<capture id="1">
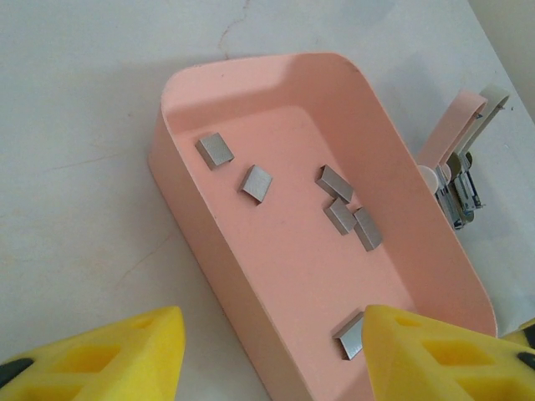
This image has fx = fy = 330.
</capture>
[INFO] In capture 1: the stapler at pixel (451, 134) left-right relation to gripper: Right.
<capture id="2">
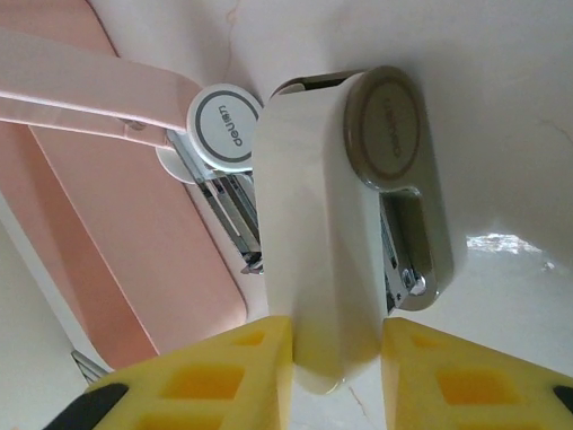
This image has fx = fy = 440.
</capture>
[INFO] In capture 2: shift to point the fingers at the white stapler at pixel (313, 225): Left 5 millimeters; up 26 millimeters.
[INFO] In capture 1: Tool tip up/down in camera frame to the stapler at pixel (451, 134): Up.
